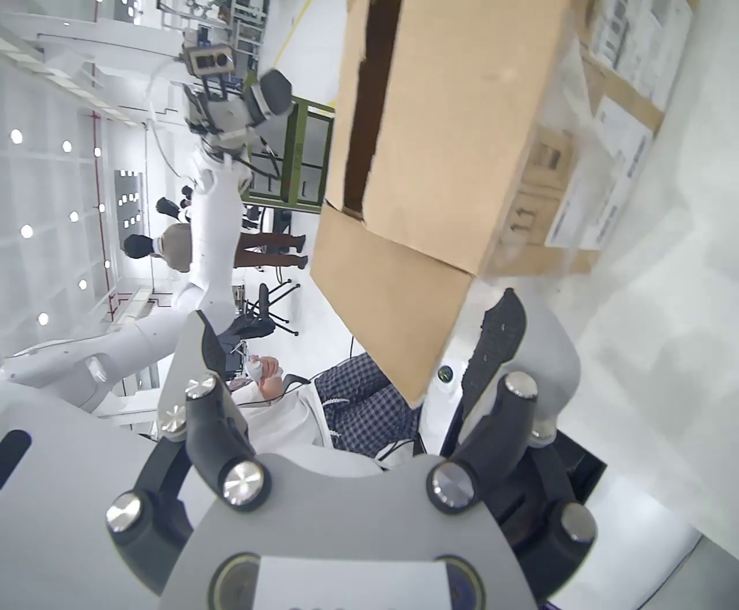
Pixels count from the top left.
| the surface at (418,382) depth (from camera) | 24 centimetres |
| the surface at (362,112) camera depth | 29 centimetres |
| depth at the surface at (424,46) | 19 centimetres |
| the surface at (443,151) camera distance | 19 centimetres |
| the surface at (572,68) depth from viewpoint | 13 centimetres |
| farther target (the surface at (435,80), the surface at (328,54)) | The surface at (328,54) |
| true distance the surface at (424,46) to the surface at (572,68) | 10 centimetres |
